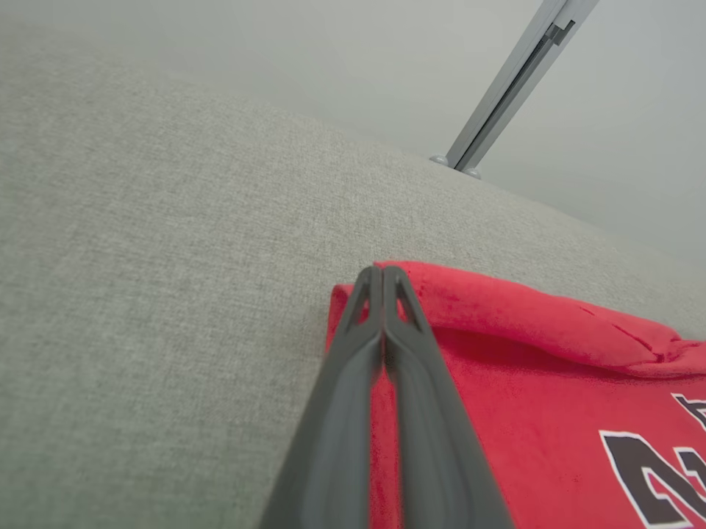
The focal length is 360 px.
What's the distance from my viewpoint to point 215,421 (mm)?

122 mm.

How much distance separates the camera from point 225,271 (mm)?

160 mm.

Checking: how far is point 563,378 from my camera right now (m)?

0.184 m.

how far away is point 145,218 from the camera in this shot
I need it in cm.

16.6 cm.

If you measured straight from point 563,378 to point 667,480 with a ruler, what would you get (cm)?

6.7 cm.

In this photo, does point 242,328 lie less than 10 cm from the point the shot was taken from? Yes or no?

No.

